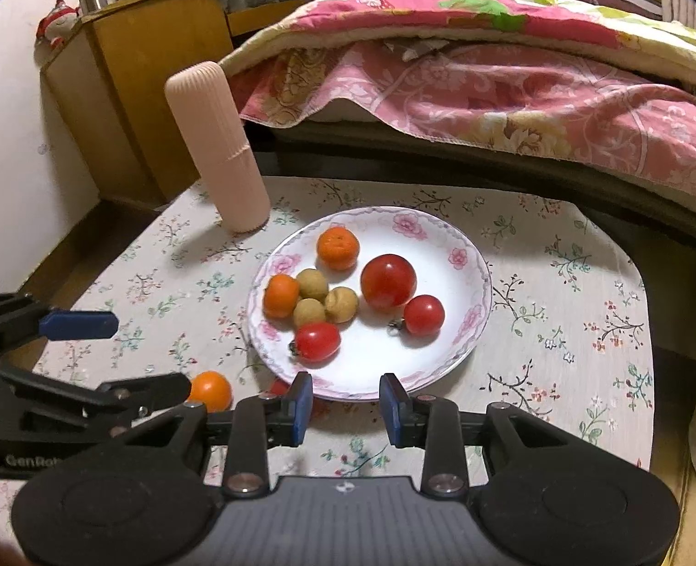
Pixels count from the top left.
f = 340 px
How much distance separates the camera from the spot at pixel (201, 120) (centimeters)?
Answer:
26.2 cm
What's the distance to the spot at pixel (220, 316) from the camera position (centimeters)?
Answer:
29.6 cm
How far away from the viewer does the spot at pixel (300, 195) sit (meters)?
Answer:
0.393 m
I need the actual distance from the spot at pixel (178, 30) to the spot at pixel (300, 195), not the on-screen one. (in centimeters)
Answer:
59.8 cm
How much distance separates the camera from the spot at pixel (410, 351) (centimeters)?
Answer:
23.4 cm
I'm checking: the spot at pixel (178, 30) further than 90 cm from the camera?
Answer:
no
